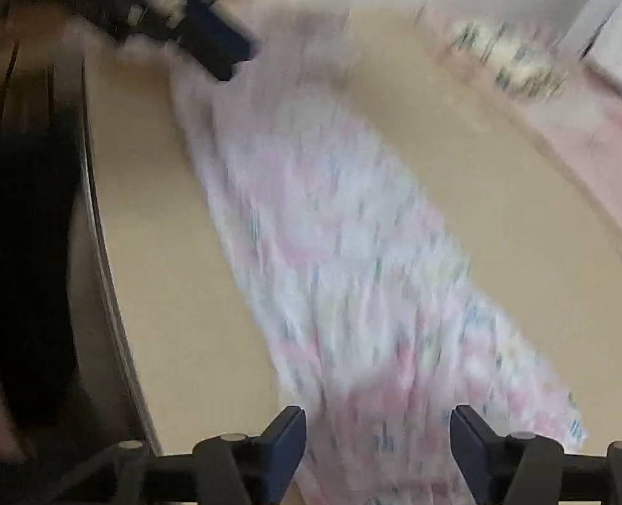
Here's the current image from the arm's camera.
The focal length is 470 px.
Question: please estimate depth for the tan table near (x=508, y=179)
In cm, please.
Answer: Its depth is about 42.3 cm.

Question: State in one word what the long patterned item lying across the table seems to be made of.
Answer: Fabric

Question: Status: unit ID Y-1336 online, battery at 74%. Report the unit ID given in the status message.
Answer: Y-1336

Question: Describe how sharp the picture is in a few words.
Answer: Blurry, with visible motion blur

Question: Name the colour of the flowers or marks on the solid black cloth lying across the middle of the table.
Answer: The cloth across the middle is not solid black; it is white and pink with small multicoloured marks.

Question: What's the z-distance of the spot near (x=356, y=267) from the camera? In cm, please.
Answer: I'd estimate 26.8 cm.

